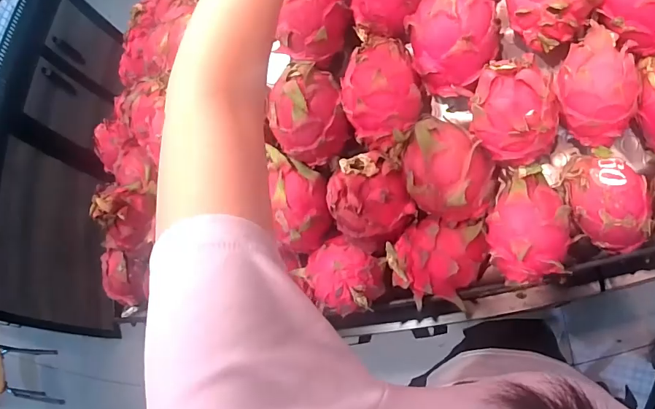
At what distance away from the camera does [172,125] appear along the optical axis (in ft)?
0.87

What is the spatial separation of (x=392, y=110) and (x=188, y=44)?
22.4cm

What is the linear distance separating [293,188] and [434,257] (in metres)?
0.17

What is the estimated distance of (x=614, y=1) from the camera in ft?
1.07

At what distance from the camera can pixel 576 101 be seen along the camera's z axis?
1.202ft

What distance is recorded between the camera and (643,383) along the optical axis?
0.97 metres

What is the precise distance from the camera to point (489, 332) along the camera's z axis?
61.5 cm

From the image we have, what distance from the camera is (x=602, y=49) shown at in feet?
1.12

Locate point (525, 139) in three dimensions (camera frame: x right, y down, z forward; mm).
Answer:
(183, -59, 385)

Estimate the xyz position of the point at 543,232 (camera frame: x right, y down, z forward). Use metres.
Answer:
(0.205, 0.031, 0.398)

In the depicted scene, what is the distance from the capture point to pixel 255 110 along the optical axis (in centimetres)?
28.6

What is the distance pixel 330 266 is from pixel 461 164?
184 millimetres

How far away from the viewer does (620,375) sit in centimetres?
103.9

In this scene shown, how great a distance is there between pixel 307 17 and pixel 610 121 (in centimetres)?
32.3

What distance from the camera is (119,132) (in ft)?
2.37

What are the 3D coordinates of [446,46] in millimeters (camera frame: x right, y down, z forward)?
(106, -145, 384)
